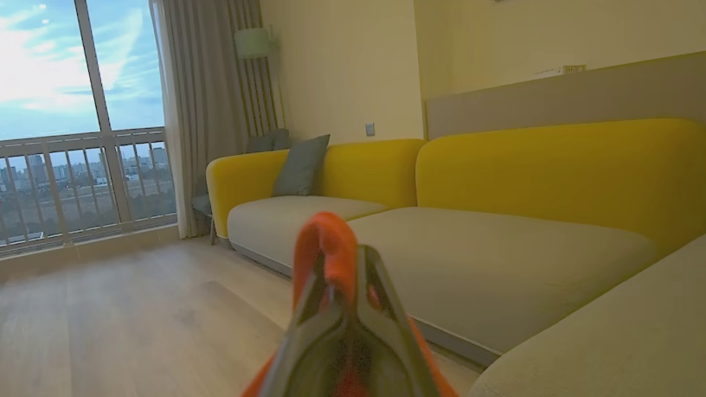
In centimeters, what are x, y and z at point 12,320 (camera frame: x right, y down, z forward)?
(-170.5, 61.1, 208.2)

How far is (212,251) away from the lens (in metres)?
3.102

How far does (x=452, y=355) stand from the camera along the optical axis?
4.256ft

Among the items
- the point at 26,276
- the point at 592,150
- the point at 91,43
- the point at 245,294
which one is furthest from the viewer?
the point at 91,43

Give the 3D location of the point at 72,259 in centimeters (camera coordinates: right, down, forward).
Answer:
(-220.0, 47.6, 330.1)

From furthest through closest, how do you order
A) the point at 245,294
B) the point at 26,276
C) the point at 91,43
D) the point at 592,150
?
the point at 91,43, the point at 26,276, the point at 245,294, the point at 592,150

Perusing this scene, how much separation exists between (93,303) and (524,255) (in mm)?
2195

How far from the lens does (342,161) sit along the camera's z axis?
273.8 centimetres

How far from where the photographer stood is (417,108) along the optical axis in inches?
102.28

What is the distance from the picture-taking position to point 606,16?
1928mm

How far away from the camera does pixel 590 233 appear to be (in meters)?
1.291

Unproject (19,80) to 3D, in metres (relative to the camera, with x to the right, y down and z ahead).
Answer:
(-2.489, -0.879, 3.141)

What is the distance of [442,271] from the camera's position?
1.273 metres

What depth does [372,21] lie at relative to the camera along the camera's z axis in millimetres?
2812

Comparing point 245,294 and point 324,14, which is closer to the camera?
point 245,294

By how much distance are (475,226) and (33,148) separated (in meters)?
3.385

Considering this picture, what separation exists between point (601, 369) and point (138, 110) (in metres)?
3.900

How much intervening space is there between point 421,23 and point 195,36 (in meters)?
2.129

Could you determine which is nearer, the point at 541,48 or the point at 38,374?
the point at 38,374

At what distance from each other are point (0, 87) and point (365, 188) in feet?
9.197

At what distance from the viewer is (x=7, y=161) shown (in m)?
3.132

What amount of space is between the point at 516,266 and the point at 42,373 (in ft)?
5.527

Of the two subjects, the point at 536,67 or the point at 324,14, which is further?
the point at 324,14
